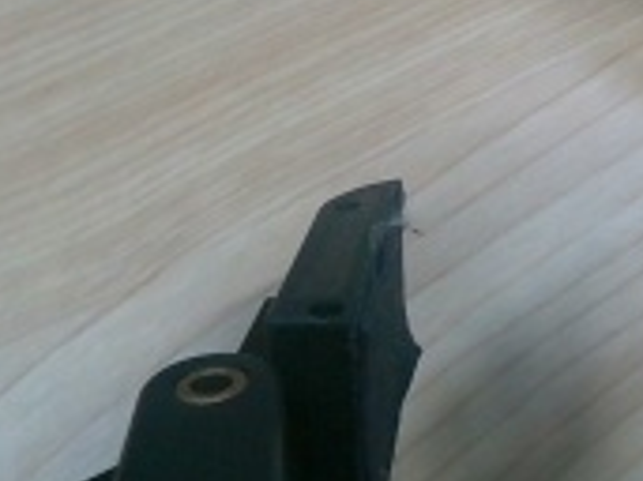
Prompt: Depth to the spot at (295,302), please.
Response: 7.9 centimeters

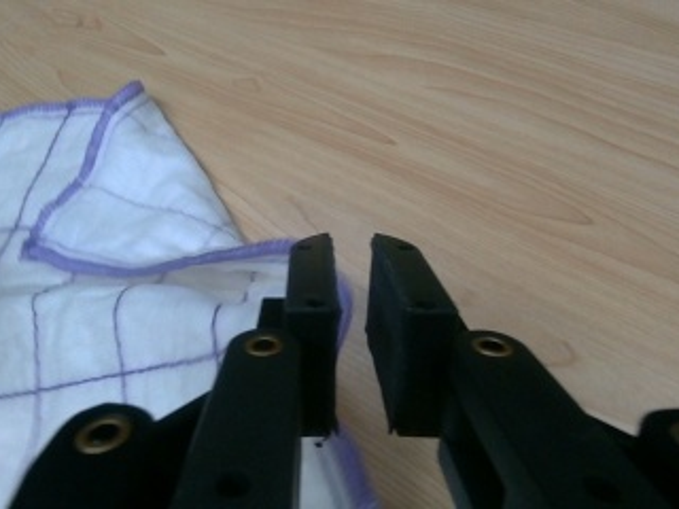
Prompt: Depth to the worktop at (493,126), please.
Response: 24.5 centimeters

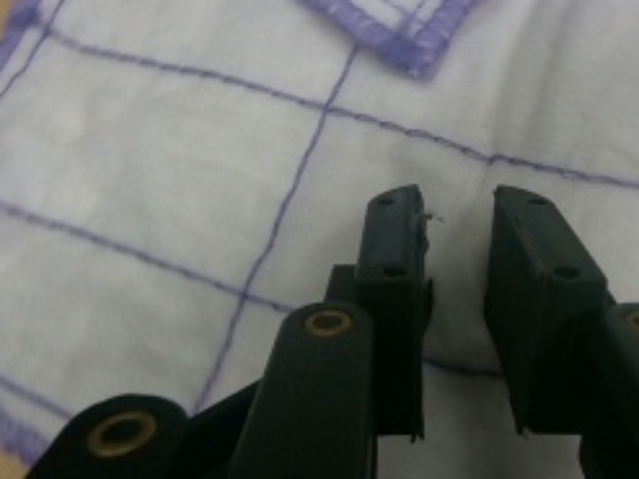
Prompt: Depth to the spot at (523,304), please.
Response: 7.5 centimeters

